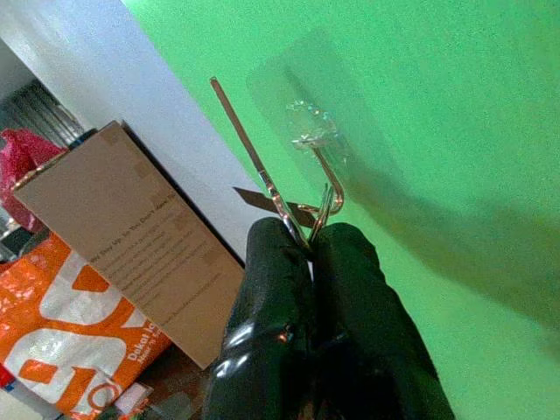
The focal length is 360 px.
The camera sees the spot at (328, 254) at a depth of 8.2 centimeters.
The camera sees the spot at (489, 102) at a depth of 6.5 centimeters.
The camera sees the spot at (76, 172) at a depth of 50.6 centimeters.
The camera sees the spot at (517, 331) at a depth of 10.2 centimeters.
The camera sees the spot at (543, 157) at a depth of 6.4 centimeters.
The camera sees the spot at (87, 303) at a depth of 65.1 centimeters.
The picture puts the spot at (374, 265) at a depth of 8.1 centimeters.
The 3D distance between the spot at (76, 172) and the spot at (489, 102) comes to 55.1 centimeters.
